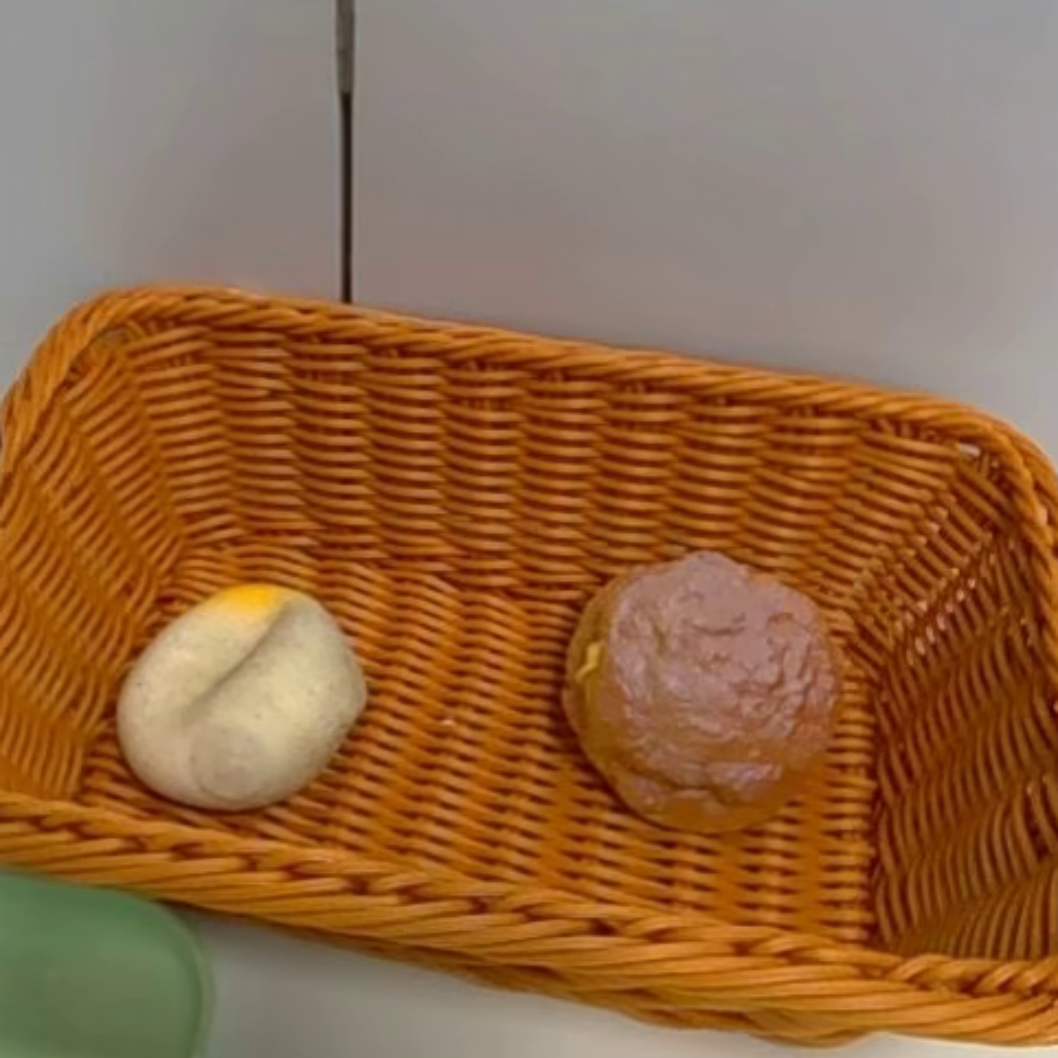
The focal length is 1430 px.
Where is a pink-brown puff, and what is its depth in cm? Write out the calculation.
Position in the image: (703, 683)
Opposite edges: (576, 638), (824, 750)
Size in the image = sqrt((824 - 576)^2 + (750 - 638)^2) = 272 px
True size ≈ 7.2 cm
Depth = focal length * true size / size in the image = 1430 * 7.2 / 272 = 37.9 cm
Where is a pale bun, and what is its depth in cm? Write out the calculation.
Position in the image: (238, 696)
Opposite edges: (154, 788), (327, 614)
Size in the image = sqrt((327 - 154)^2 + (788 - 614)^2) = 245 px
True size ≈ 6.6 cm
Depth = focal length * true size / size in the image = 1430 * 6.6 / 245 = 38.5 cm
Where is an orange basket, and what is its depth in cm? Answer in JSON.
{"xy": [527, 958], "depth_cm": 29.7}
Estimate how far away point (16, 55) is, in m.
0.403
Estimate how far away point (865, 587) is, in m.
0.434
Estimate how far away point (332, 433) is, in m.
0.449
